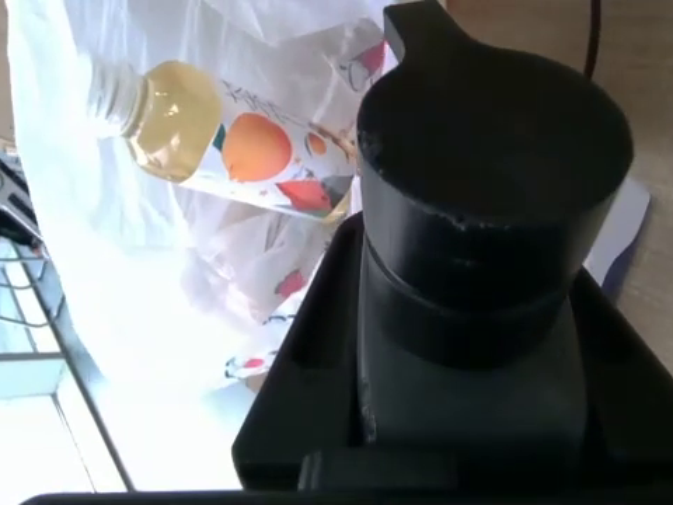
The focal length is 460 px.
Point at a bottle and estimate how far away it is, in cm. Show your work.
Pixel: (213, 139)
Endpoints: (195, 188), (230, 84)
Span in pixels = sqrt((230 - 195)^2 + (188 - 84)^2) = 110 px
Actual span ≈ 6.3 cm
Distance = focal length * actual span / span in pixels = 460 * 6.3 / 110 = 26.3 cm
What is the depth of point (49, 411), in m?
2.382
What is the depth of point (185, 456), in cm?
166.2
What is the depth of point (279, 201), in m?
0.305
